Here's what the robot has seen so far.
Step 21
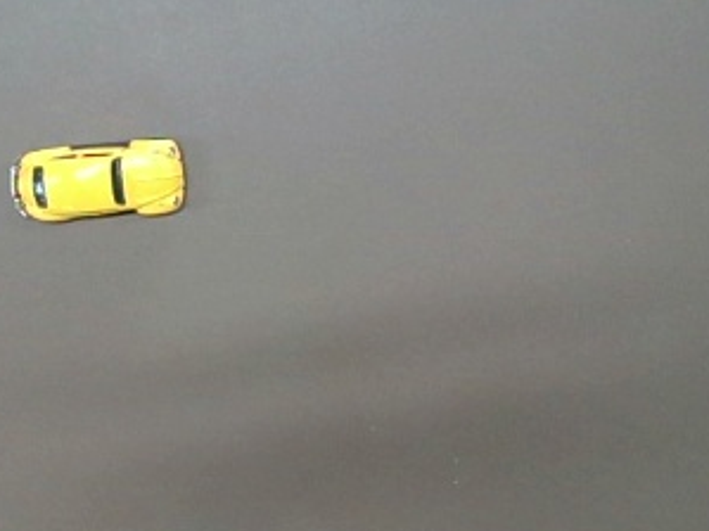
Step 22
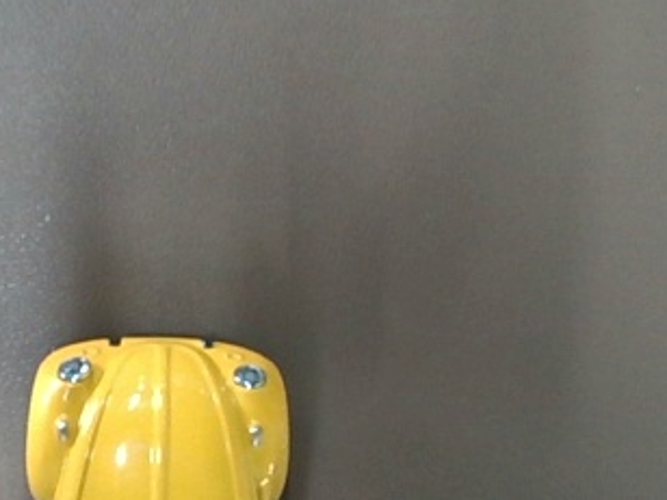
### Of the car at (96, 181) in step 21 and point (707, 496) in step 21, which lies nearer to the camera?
It looks like the car at (96, 181) in step 21 is nearer.

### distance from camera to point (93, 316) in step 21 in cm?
The depth is 59.8 cm.

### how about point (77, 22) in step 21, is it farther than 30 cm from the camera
yes

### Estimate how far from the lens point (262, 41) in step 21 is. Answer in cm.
It's about 57.6 cm away.

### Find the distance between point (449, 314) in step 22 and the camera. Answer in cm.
17.4 cm or so.

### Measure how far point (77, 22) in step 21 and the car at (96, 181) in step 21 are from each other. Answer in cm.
Approximately 10.5 cm.

